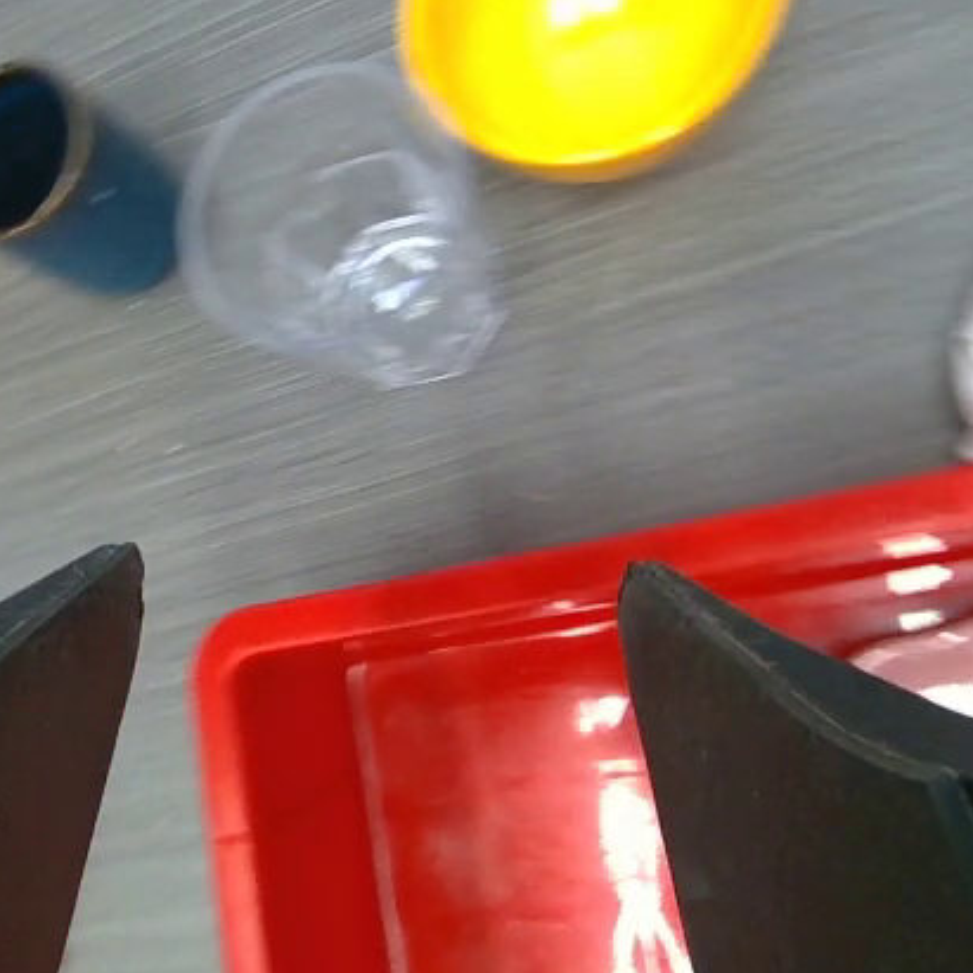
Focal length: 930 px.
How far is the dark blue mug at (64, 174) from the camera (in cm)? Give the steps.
Actual size ≈ 5.4 cm
Edges: (24, 256), (96, 112)
Apparent size = sqrt((96 - 24)^2 + (256 - 112)^2) = 161 px
Distance = focal length * actual size / apparent size = 930 * 5.4 / 161 = 31.2 cm
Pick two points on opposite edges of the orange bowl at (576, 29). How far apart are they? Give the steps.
Actual size ≈ 10.8 cm
Edges: (401, 40), (772, 40)
Apparent size = 772 - 401 = 371 px
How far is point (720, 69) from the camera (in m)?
0.28
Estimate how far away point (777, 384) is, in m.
0.29
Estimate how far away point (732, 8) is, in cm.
27.9
